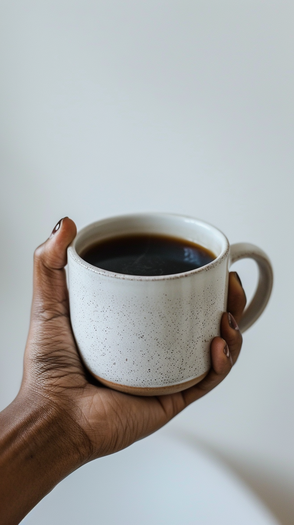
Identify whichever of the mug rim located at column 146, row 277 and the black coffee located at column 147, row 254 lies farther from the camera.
black coffee
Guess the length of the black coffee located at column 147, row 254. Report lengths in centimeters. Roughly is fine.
8
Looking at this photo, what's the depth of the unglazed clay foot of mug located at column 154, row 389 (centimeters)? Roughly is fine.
41
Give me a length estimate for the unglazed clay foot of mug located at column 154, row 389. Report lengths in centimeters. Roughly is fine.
6
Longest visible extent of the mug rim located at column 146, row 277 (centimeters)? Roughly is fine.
9
